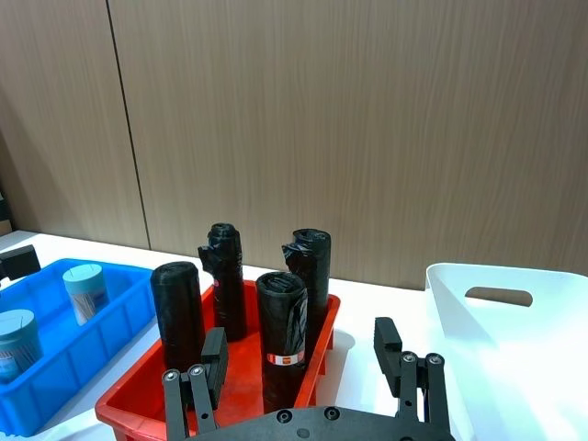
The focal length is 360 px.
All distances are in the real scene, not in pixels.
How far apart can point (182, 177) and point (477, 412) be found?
1.873ft

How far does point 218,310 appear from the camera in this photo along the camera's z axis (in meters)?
0.468

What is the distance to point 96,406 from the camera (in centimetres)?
30.8

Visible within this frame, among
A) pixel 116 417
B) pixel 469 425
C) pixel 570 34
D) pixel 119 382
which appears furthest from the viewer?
pixel 570 34

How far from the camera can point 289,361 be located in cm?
32.6

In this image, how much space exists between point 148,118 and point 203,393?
0.622 meters

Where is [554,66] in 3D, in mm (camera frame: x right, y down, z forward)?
(320, -189, 438)

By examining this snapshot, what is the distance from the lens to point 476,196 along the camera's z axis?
52.2cm

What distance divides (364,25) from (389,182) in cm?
22.4

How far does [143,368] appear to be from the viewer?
0.357 m

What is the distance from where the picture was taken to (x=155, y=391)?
14.78 inches

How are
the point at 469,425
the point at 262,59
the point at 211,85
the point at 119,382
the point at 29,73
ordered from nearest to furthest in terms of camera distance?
the point at 469,425
the point at 119,382
the point at 262,59
the point at 211,85
the point at 29,73

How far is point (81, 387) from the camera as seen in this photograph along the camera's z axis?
0.413m

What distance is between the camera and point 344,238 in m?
0.614

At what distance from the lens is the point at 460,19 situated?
0.453 m

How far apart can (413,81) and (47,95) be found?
678 mm

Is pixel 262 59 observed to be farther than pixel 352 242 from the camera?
No

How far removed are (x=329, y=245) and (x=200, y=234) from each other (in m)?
0.367

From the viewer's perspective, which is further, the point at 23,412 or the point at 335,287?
the point at 335,287

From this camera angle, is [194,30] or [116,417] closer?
[116,417]

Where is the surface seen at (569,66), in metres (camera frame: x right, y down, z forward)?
(0.335, -0.187, 0.434)

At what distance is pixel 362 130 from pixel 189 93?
298 mm

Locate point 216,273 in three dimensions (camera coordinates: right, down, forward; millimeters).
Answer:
(-94, 65, 449)
